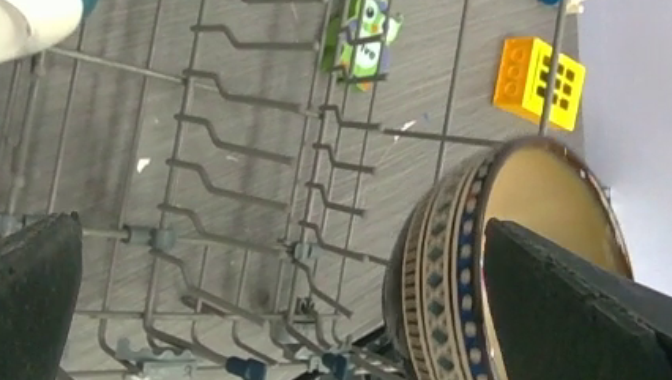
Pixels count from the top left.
Along the camera's viewing axis, pixel (x=403, y=153) is 56.4 centimetres out.
The vector from pixel (x=226, y=204) to pixel (x=403, y=153) has a length of 17.4 centimetres.
From the lens, pixel (x=541, y=256) is about 11.7 centimetres away.
Looking at pixel (x=415, y=327) and pixel (x=59, y=126), the one further back is pixel (x=59, y=126).
Of the pair pixel (x=661, y=182) and pixel (x=377, y=191), the one farther out is pixel (x=661, y=182).
Straight-line distance, pixel (x=377, y=191) to pixel (x=661, y=182): 36.9 centimetres.
